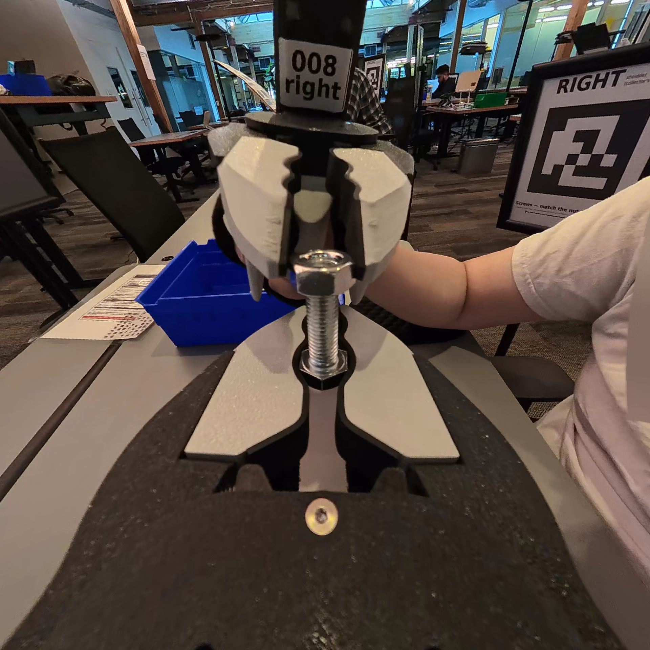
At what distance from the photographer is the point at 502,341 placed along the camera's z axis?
2.797 feet

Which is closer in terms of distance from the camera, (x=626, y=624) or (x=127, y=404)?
(x=626, y=624)

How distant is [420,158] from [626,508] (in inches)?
216.86

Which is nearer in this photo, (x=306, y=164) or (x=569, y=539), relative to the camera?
(x=306, y=164)

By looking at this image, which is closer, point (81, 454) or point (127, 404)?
point (81, 454)

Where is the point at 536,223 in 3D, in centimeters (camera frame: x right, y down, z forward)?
(48.8, -23.3, 63.0)

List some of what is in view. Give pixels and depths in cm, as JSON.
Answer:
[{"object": "framed sign", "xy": [580, 141], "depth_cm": 51.0}, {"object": "nut", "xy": [323, 278], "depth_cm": 6.8}, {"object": "printed sheet", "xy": [112, 316], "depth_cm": 53.7}, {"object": "blue bin", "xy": [211, 309], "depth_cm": 38.9}, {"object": "table", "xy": [89, 390], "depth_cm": 39.4}, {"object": "bolt", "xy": [322, 327], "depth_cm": 8.2}]

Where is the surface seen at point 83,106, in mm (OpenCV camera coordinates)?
(-1857, -1680, 2096)

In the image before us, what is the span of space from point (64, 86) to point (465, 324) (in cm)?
317.9

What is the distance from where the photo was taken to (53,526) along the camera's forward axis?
0.865 ft

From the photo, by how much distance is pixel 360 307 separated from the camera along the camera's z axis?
1.530 ft

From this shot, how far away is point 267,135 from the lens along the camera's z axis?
135 mm

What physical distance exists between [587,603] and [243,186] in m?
0.116

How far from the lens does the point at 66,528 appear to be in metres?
0.261

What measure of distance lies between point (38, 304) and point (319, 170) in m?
2.858

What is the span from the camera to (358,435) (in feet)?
0.224

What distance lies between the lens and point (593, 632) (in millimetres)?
41

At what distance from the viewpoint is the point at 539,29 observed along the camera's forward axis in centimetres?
434.8
